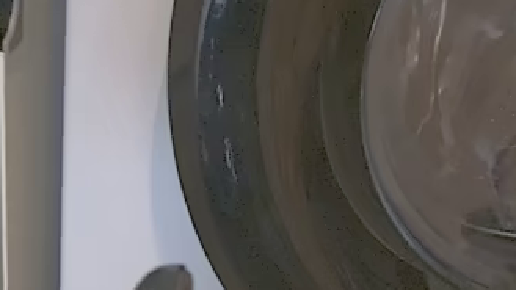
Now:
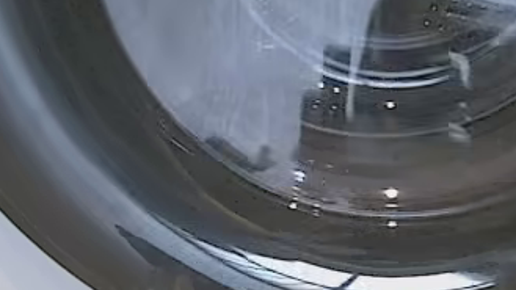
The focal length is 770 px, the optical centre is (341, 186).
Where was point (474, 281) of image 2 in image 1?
out of view
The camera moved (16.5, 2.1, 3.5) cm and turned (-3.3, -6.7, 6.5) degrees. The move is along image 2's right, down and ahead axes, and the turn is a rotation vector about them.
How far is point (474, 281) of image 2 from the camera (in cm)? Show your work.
Same point in image 1: out of view, so can't triangulate
Depth ≈ 41.3 cm
